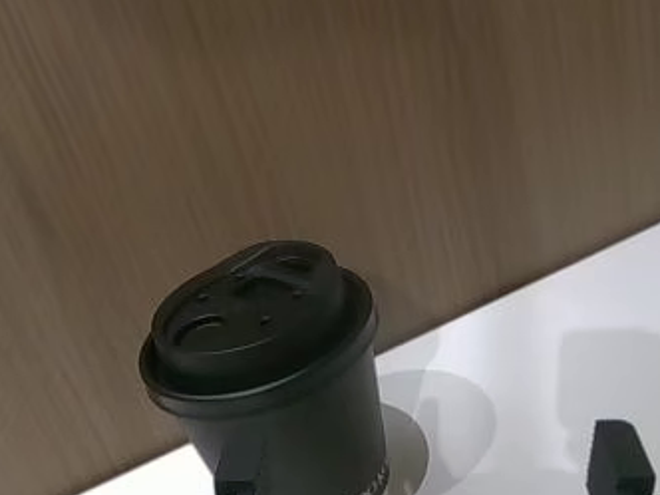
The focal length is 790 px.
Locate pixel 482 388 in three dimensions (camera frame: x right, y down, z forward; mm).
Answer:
(75, 70, 379)

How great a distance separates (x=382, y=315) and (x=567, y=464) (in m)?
0.137

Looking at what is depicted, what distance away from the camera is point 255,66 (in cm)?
35.5

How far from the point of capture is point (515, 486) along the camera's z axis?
31.8cm

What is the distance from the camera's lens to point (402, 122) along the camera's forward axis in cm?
39.0

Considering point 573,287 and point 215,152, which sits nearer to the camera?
point 215,152

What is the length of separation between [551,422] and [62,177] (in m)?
0.238

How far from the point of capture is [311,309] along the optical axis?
0.896 feet

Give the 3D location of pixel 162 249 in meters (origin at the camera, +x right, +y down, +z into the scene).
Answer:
(-0.076, 0.001, 0.367)

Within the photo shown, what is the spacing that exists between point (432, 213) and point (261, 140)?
10.3cm

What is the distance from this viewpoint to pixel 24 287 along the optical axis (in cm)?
35.1

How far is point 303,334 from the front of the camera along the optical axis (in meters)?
0.268

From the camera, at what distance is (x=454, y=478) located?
33.1cm

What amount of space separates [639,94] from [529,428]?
8.34 inches

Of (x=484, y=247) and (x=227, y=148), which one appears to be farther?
(x=484, y=247)

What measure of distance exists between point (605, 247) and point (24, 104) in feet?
1.077

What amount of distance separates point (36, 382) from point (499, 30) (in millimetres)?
279

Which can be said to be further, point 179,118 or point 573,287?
point 573,287

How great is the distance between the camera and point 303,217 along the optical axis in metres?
0.388

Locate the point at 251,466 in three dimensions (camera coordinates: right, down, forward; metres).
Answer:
(-0.017, 0.049, 0.174)

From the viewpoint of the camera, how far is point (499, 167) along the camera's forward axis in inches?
16.53
